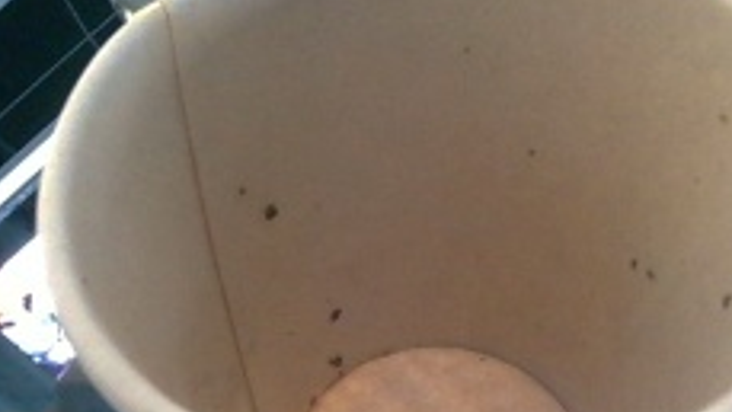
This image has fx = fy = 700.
- Can you tell how far the cup @ [455, 250] is from the camera?
Options: 139 millimeters | 83 millimeters
- 139 millimeters
- Estimate the camera's range to the surface at [33, 27].
Options: 1966 millimeters | 626 millimeters | 3484 millimeters | 1109 millimeters
- 1966 millimeters
- I need to know: is the surface at [78, 167] nearer the camera than the surface at [254, 391] is?
Options: No | Yes
- Yes
- I want the one farther from the camera, the surface at [449, 43] or the surface at [110, 269].
Options: the surface at [449, 43] | the surface at [110, 269]
- the surface at [449, 43]
- Estimate depth: the surface at [656, 46].
Options: 46 millimeters | 84 millimeters | 154 millimeters
- 84 millimeters
- How far is the surface at [199, 273] from me, looking through this camera?
Options: 52 millimeters | 95 millimeters
- 95 millimeters
